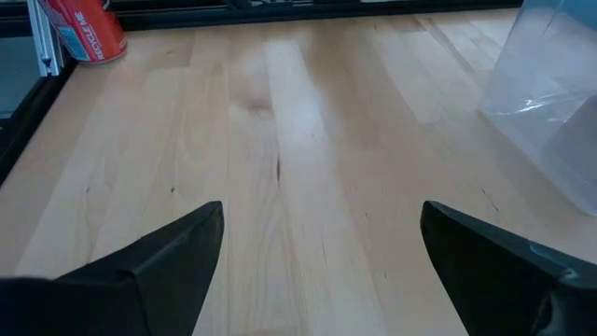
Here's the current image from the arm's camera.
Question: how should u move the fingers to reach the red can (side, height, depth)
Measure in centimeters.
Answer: Left 24.4 centimeters, up 9.1 centimeters and forward 26.7 centimeters

